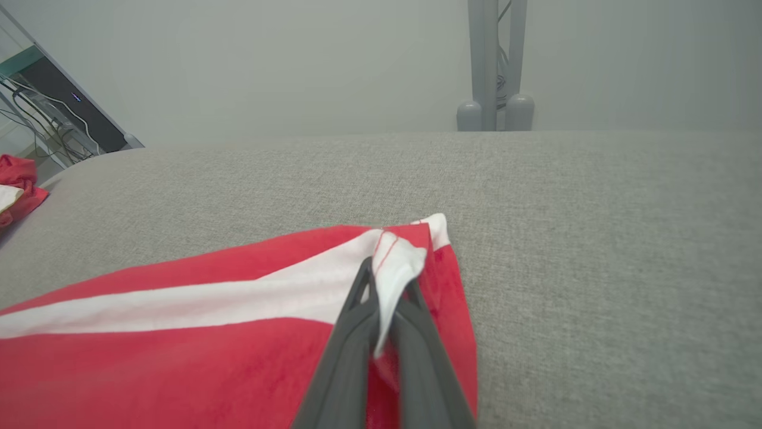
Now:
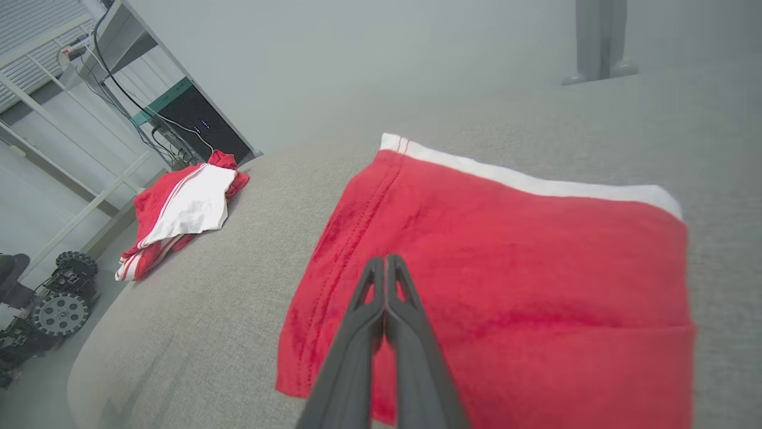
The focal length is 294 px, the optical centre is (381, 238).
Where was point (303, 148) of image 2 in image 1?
[122, 162]
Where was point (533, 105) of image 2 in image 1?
[360, 166]
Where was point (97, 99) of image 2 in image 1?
out of view
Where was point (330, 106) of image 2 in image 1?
[208, 97]
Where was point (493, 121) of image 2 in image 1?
[307, 183]
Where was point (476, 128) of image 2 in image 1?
[284, 190]
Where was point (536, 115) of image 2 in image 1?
[353, 188]
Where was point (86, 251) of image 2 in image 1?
out of view
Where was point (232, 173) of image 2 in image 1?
[14, 192]
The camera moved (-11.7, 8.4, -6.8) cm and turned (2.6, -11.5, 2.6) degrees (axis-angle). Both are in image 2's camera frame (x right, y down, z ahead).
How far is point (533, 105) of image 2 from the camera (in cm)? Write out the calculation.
Same point in image 1: (360, 166)
Lens distortion: small
Corrected for the turn = (360, 166) rotated by (-2.6, 11.5, -2.6) degrees = (416, 179)
Shift in x = 416 - 533 = -117 px
Pixels from centre = 416 - 381 = 35 px
Depth = (focal length * move right - pixels from centre * move ahead) / shift = (294 * (-11.7) - 35 * (-6.8)) / (-117) = (-3439.8 - (-238)) / (-117) = -3201.8 / (-117) = 27.4 cm
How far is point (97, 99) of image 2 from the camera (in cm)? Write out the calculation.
Same point in image 1: out of view, so can't triangulate
Depth by eye ≈ 210.3 cm
